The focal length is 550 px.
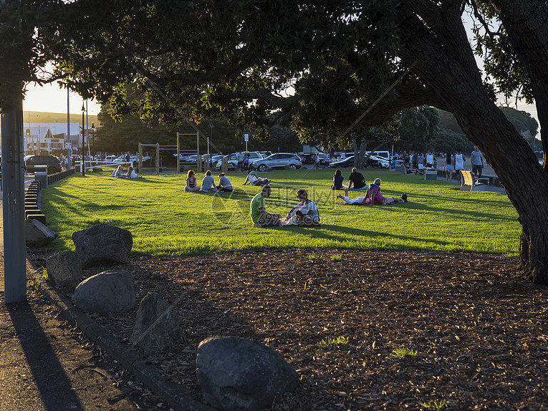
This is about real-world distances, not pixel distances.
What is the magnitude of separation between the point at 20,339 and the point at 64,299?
117cm

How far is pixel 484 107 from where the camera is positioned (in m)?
6.48

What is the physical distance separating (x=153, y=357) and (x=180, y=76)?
4966 mm

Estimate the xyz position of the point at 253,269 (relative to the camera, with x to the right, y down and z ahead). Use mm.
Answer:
(-316, 975, 8328)

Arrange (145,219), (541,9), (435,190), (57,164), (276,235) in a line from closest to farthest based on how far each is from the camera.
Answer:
(541,9) < (276,235) < (145,219) < (435,190) < (57,164)

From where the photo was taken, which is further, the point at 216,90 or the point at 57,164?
the point at 57,164

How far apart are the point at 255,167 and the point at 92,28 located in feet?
140

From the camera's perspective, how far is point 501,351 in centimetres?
457

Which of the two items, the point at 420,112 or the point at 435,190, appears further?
the point at 420,112

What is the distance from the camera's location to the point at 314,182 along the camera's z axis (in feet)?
98.9

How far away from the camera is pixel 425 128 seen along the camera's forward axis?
215 ft

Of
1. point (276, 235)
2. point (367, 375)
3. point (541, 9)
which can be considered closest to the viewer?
point (367, 375)

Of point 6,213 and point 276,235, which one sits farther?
point 276,235

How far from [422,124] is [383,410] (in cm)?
6429

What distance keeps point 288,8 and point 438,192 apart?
1927 centimetres

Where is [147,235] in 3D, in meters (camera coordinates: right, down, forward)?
(-2.78, 0.65, 12.06)

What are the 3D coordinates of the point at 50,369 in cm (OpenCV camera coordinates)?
(-196, 143, 479)

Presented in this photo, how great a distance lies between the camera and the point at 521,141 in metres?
6.63

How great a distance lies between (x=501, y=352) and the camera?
4555 millimetres

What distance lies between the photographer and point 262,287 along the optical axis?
23.4ft

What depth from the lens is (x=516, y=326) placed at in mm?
5223

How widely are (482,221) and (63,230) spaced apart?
409 inches

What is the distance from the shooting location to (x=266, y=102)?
9.28m
